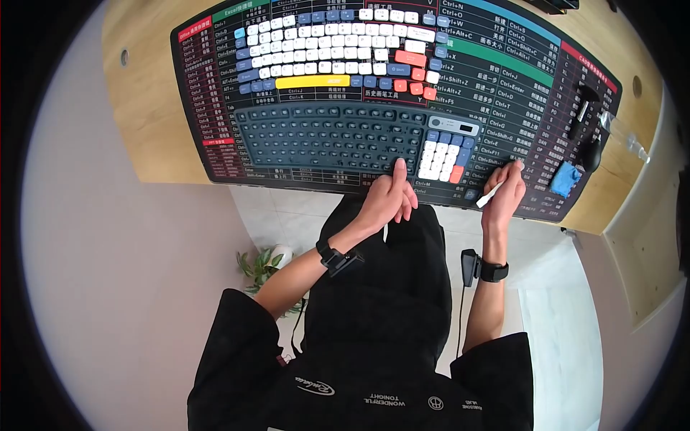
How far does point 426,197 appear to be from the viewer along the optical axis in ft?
1.348

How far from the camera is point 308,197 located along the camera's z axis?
1.582 meters

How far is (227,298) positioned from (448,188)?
42.6cm

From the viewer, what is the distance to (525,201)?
1.216ft

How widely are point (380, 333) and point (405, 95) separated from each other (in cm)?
41.2

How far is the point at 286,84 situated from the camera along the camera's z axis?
0.889 ft

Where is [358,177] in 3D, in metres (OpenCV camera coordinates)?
(0.000, -0.082, 0.403)

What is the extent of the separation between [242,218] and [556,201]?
2.152 metres

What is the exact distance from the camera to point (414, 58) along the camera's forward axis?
22.5 centimetres

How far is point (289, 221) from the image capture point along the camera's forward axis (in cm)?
183.9

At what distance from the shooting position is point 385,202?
0.350 meters

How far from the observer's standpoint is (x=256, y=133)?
33.4cm

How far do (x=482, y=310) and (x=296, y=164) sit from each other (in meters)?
0.449

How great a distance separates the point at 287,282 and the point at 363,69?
352 millimetres

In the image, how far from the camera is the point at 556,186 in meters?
0.304

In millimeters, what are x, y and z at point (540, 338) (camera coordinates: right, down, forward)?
(1821, 1169, 1383)

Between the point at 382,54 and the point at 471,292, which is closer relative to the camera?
the point at 382,54

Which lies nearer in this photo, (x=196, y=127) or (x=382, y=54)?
(x=382, y=54)

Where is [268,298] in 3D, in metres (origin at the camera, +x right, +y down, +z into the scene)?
(-0.154, 0.132, 0.341)

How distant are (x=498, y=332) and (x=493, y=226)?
0.208 m
